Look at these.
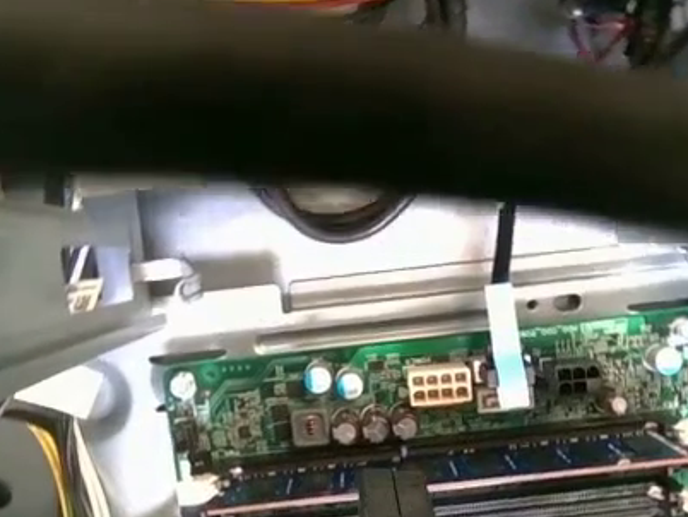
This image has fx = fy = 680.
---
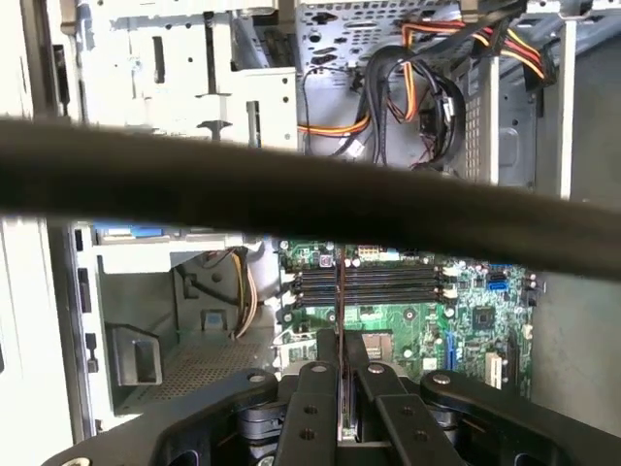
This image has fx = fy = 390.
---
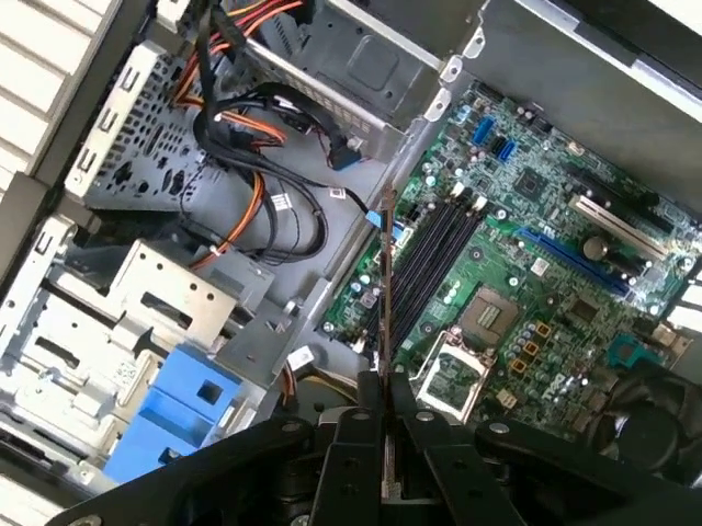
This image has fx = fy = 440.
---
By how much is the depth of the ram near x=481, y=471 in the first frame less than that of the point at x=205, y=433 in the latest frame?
3.6 centimetres
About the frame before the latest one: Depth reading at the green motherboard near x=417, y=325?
37.5 centimetres
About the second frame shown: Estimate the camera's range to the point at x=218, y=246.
21.8 centimetres
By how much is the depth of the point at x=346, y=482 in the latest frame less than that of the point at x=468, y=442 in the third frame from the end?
11.8 centimetres
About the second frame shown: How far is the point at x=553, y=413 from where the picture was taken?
9.2 centimetres
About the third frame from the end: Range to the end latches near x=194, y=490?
19.4 centimetres
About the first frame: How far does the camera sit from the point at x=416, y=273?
22.3 centimetres
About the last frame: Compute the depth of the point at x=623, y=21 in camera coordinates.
19.5 centimetres
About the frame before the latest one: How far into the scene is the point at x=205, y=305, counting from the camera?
38.7 centimetres
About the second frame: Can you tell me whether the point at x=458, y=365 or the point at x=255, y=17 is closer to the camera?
The point at x=255, y=17
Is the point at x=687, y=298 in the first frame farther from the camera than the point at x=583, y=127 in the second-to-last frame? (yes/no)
No
